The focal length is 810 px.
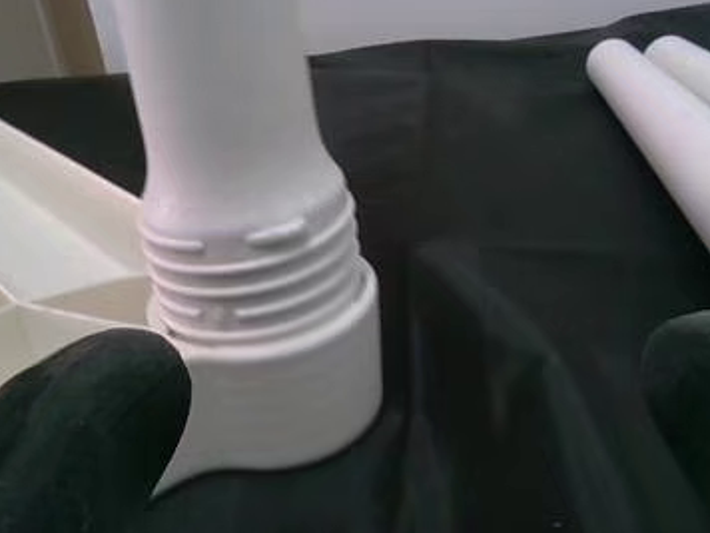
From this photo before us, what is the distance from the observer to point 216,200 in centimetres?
17.8

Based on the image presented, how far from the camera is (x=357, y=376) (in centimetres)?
20.6

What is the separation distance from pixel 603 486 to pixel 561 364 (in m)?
0.05

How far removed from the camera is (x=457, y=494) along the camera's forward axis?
0.652ft

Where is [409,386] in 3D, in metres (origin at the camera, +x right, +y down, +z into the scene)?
(0.016, 0.035, 0.235)

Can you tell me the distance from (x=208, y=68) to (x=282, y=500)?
0.346 feet

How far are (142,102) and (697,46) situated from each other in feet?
1.08

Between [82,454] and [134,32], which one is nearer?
[82,454]

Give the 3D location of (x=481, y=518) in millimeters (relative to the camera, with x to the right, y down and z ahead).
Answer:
(30, 59, 191)

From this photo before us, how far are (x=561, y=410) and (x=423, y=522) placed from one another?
5.2cm

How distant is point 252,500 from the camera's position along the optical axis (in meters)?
0.20

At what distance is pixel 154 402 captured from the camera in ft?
0.30

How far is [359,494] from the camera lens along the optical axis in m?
0.20

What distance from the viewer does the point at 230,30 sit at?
0.16 m

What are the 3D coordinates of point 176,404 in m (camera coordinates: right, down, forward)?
(-0.022, 0.017, 0.101)

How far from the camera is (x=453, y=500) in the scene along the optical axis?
19.7 centimetres

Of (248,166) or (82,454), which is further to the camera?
(248,166)

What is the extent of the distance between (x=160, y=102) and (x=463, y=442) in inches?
4.53

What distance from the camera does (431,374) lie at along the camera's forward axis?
238mm

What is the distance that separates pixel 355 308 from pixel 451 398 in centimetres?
4.7

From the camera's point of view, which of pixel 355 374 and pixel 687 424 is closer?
pixel 687 424
